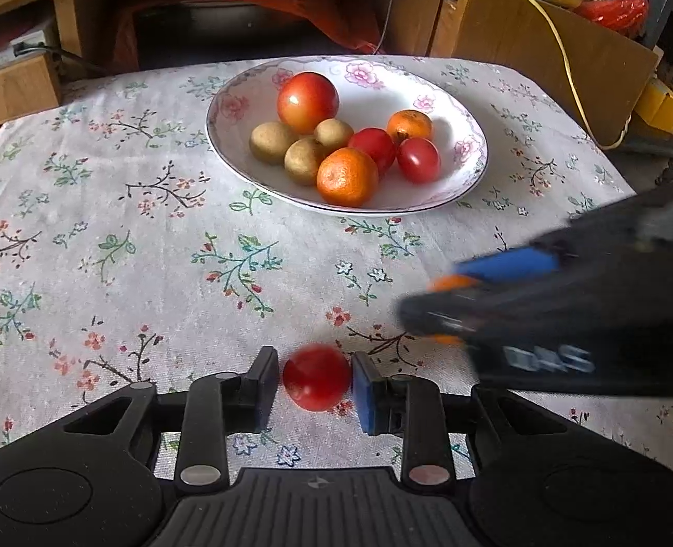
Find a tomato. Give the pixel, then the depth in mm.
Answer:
[317,377], 138 mm

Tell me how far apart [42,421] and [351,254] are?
0.581 ft

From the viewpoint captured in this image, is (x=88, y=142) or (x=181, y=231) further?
(x=88, y=142)

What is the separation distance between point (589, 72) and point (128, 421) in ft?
2.06

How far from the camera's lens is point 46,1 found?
0.25 meters

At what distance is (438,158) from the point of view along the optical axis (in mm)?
222

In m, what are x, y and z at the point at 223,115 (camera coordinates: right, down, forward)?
(-0.071, -0.101, 0.225)

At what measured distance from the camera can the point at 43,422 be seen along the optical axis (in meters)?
0.12

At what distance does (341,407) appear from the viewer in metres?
0.16

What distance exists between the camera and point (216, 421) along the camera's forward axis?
7.8 centimetres

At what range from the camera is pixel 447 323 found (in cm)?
11.1

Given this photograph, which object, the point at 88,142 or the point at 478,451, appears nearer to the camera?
the point at 478,451

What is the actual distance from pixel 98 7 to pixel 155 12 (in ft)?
0.21

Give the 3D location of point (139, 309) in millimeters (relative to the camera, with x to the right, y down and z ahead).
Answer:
(-95, 17, 170)

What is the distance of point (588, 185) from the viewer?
0.896 feet

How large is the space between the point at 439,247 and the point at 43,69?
0.35 m

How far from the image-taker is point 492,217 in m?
0.24

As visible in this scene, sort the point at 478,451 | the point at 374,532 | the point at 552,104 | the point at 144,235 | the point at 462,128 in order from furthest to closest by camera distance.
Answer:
the point at 552,104, the point at 462,128, the point at 144,235, the point at 478,451, the point at 374,532
